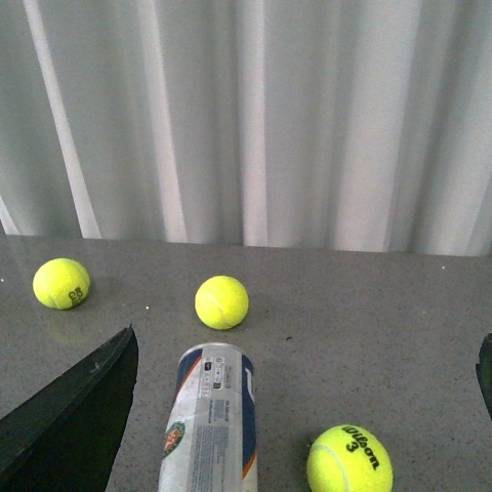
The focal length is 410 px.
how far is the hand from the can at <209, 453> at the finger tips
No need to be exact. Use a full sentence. Measured from the fingertips, the can at <209, 453> is 25 centimetres away.
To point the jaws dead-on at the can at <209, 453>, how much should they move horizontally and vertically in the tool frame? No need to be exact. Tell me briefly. Shift 5 centimetres to the left and 21 centimetres down.
